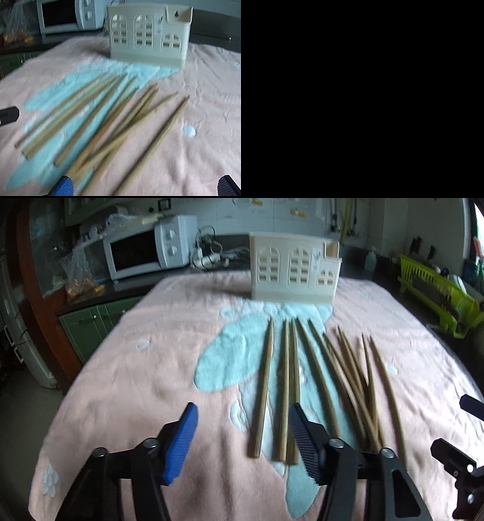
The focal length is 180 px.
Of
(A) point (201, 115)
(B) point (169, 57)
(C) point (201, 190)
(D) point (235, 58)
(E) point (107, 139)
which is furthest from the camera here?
(D) point (235, 58)

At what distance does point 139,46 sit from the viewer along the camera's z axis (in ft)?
1.346

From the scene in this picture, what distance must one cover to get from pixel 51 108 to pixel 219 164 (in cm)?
27.0

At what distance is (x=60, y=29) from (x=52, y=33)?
0.277 ft

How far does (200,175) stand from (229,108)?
0.148 metres

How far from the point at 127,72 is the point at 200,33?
67.6cm

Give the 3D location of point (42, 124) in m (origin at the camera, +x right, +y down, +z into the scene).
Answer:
(-0.124, 0.038, 0.265)

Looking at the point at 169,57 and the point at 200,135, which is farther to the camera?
the point at 169,57

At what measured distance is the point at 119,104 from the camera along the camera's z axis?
0.939 ft

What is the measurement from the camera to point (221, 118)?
239 millimetres

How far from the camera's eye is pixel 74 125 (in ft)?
0.841

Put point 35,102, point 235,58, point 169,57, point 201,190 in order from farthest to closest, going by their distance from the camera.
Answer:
point 235,58
point 169,57
point 35,102
point 201,190

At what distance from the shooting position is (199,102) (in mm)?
278

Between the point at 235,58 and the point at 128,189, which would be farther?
the point at 235,58

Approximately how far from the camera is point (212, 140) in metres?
0.207

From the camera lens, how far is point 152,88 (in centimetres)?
31.9

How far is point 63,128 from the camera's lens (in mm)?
253

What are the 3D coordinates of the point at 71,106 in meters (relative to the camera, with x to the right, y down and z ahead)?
(-0.083, 0.012, 0.299)

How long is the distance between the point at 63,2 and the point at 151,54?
2.519 feet

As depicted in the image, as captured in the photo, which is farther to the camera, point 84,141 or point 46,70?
point 46,70

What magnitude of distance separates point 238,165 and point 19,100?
1.291 feet

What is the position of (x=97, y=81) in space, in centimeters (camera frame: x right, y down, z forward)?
(-4.7, -3.4, 36.4)

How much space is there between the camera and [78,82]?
1.201 feet
